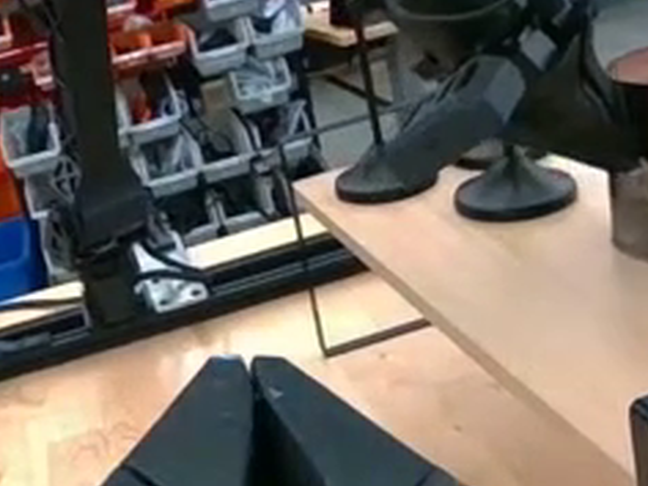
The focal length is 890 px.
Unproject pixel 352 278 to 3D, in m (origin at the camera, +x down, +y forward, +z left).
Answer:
(0.033, 0.840, -0.023)

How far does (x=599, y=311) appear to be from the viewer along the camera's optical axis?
0.428 meters

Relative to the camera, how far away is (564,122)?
42.5 centimetres

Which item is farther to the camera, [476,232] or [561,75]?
[476,232]

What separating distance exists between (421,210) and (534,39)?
187 mm

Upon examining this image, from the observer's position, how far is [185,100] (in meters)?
2.413

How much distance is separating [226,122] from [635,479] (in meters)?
2.230

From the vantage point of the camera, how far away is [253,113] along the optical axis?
246.0 centimetres

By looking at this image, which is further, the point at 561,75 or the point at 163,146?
the point at 163,146

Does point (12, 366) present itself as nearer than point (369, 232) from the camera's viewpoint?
No

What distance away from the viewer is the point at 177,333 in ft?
2.632

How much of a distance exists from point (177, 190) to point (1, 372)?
1706mm

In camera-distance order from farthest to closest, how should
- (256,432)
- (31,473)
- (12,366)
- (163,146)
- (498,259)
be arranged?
(163,146)
(12,366)
(31,473)
(498,259)
(256,432)

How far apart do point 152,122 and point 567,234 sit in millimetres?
1949

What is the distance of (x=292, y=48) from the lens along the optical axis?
7.858 feet

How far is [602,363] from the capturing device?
38.8cm

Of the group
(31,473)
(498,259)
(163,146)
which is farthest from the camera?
(163,146)

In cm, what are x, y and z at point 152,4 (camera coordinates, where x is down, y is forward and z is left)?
(-63.7, 232.0, 45.9)

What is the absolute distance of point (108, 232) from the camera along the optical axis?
0.757 m

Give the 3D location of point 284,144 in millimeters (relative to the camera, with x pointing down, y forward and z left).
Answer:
(-277, 2507, 120)

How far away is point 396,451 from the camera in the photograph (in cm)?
7.9

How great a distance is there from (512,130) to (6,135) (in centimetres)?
226.3

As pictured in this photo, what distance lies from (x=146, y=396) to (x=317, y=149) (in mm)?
1913
